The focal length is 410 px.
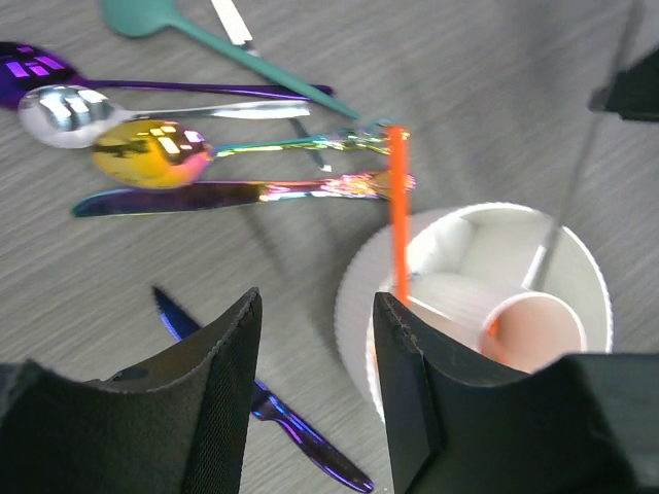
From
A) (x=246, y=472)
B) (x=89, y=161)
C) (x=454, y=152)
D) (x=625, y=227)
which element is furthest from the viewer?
(x=625, y=227)

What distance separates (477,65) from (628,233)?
199mm

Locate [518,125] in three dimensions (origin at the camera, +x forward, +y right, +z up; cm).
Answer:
(31.9, 14.9, 9.9)

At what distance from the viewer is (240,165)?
27.1 cm

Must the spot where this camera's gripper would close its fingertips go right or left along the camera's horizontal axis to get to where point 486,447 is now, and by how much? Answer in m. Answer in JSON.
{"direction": "right", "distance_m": 0.025}

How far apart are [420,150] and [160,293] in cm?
20.9

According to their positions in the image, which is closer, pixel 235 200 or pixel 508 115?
pixel 235 200

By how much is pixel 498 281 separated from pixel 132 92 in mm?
257

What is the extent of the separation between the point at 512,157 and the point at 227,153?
21.9 centimetres

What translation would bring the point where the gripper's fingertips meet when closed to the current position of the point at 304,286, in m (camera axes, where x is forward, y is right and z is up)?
(0.135, -0.015, -0.008)

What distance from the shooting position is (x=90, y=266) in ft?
0.826

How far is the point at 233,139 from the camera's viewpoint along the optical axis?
0.882ft

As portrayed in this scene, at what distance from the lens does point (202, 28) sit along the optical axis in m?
0.261

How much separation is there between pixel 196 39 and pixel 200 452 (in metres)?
0.264

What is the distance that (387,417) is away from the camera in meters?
0.119

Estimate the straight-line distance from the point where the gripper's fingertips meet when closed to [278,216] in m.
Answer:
0.139

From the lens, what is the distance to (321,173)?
0.932 feet

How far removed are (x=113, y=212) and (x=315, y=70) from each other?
0.537ft

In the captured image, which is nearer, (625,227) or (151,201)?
(151,201)

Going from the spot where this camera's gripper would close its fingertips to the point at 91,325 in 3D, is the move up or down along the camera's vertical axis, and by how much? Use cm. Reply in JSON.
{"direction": "down", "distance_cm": 3.0}

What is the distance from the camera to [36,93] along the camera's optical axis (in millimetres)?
225

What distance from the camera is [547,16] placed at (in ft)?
1.054

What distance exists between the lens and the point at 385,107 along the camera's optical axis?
0.293 metres

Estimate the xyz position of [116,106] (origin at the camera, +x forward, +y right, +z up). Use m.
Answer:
(0.251, -0.134, 0.090)

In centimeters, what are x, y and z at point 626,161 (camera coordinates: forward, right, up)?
(34.6, 25.6, 7.6)

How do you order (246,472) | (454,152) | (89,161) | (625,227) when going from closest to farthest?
(89,161)
(246,472)
(454,152)
(625,227)
